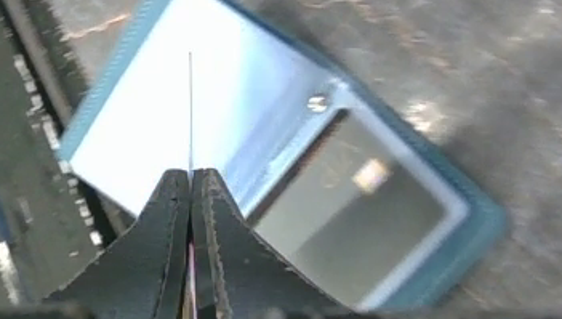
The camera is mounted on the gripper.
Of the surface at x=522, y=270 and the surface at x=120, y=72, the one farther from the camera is the surface at x=120, y=72.
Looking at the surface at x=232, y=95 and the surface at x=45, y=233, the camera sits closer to the surface at x=232, y=95.
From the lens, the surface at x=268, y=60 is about 254 millimeters away.
